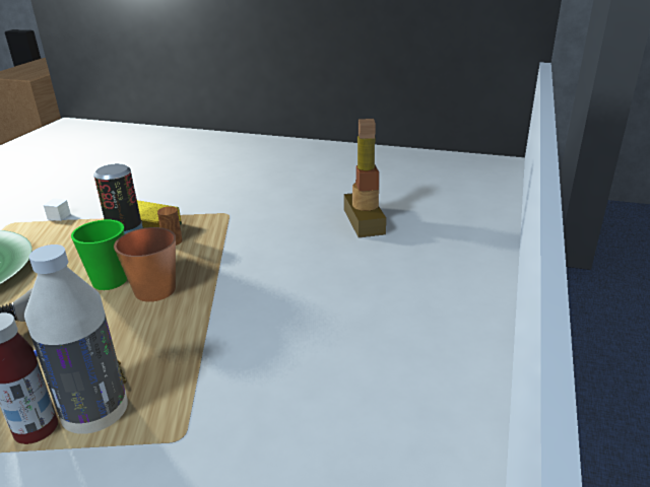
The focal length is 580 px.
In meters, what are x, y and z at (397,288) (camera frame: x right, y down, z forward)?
(0.101, 0.063, 0.804)

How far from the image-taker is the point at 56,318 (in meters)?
0.523

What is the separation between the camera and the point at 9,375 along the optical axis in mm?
537

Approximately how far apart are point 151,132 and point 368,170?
2.338ft

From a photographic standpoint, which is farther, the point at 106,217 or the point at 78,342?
the point at 106,217

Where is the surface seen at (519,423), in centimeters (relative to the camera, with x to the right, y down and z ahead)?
(16.0, 14.8, 47.7)

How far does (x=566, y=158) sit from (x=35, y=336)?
2457 mm

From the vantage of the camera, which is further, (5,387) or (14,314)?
(14,314)

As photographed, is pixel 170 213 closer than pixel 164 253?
No

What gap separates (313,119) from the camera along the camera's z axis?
1.316 m

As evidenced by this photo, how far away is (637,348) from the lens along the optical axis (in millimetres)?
1917

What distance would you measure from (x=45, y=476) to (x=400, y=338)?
406 mm

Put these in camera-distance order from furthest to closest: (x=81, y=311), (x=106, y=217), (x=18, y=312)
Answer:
(x=106, y=217), (x=18, y=312), (x=81, y=311)

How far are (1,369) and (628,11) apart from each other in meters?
2.036

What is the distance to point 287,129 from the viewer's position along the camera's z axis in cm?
134.8

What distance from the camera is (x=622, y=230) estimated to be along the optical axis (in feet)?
8.561

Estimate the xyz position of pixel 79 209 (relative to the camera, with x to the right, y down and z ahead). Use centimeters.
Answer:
(-44.2, -6.1, 104.5)

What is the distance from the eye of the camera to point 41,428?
57.8 cm

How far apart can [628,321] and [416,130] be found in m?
1.283

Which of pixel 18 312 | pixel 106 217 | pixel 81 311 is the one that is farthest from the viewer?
pixel 106 217

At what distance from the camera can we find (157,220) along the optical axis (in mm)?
927

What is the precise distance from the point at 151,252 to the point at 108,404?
277 mm

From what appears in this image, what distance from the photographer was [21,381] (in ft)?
1.791
